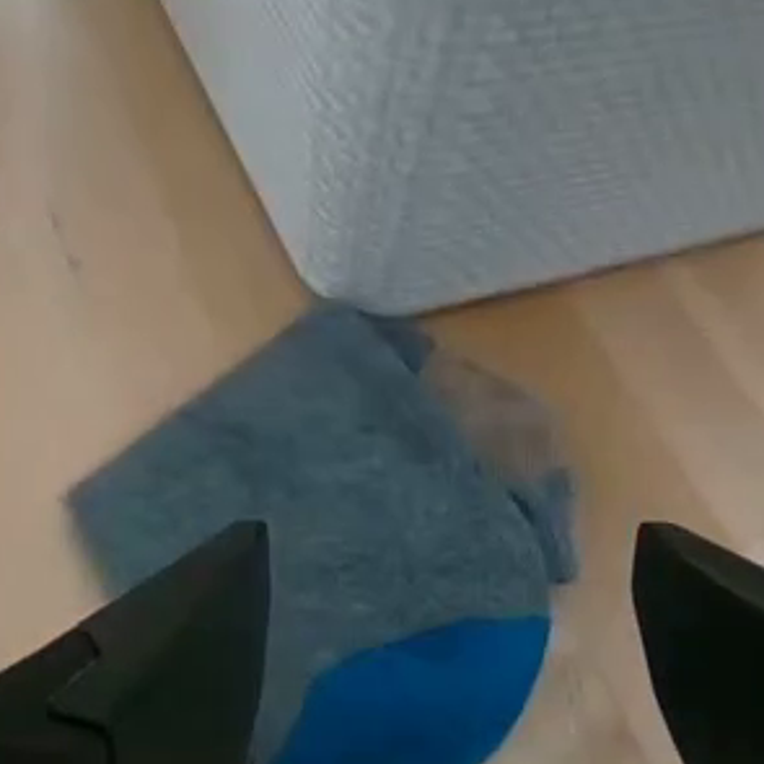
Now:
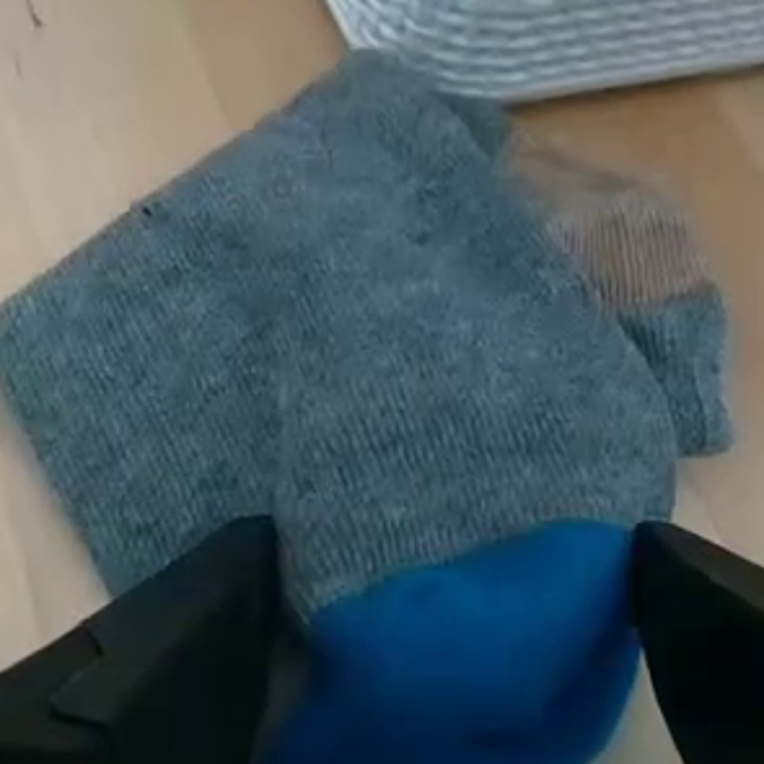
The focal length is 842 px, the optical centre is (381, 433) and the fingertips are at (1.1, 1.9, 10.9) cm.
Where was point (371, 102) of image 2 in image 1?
[331, 338]
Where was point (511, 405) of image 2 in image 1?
[430, 539]
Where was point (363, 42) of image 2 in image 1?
[316, 284]
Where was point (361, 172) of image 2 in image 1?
[326, 386]
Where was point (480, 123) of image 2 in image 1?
[406, 348]
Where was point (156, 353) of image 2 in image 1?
[190, 506]
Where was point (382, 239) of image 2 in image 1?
[340, 430]
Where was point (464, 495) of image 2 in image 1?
[401, 599]
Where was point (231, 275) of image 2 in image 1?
[239, 456]
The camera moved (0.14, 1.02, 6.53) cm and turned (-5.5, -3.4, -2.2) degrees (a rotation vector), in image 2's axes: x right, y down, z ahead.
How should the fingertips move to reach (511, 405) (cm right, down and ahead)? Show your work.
Same point in image 1: (430, 539)
Lens distortion: small
Corrected for the turn = (430, 539) rotated by (5.5, 3.4, 2.2) degrees = (477, 461)
Disparity in y = 461 − 405 = 56 px
Pixels from centre = 461 − 433 = 28 px
Depth = (focal length × move down − pixels from centre × move ahead) ÷ disparity = (842 × 1.02 − 28 × 6.53) ÷ 56 = (858.84 − 182.84) ÷ 56 = 676 ÷ 56 = 12.1 cm
Right of the camera = (x − centre x) × depth ÷ focal length = (511 − 381) × 12.1 ÷ 842 = 1.9 cm
Down from the camera = (y − centre y) × depth ÷ focal length = (405 − 433) × 12.1 ÷ 842 = -0.4 cm
From the fingertips = (right, down, depth) − fingertips = (1.9, -0.4, 12.1) − (1.1, 1.9, 10.9) = (0.8, -2.3, 1.2) cm
Between the fingers? no
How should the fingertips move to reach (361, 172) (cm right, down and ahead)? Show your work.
Same point in image 1: (326, 386)
Lens distortion: small
Corrected for the turn = (326, 386) rotated by (5.5, 3.4, 2.2) degrees = (379, 303)
Disparity in y = 303 − 172 = 131 px
Pixels from centre = 303 − 433 = -130 px
Depth = (focal length × move down − pixels from centre × move ahead) ÷ disparity = (842 × 1.02 − (-130) × 6.53) ÷ 131 = (858.84 − (-848.9)) ÷ 131 = 1707.74 ÷ 131 = 13.0 cm
Right of the camera = (x − centre x) × depth ÷ focal length = (361 − 381) × 13.0 ÷ 842 = -0.3 cm
Down from the camera = (y − centre y) × depth ÷ focal length = (172 − 433) × 13.0 ÷ 842 = -4.0 cm
From the fingertips = (right, down, depth) − fingertips = (-0.3, -4.0, 13.0) − (1.1, 1.9, 10.9) = (-1.4, -5.9, 2.1) cm
Between the fingers? no
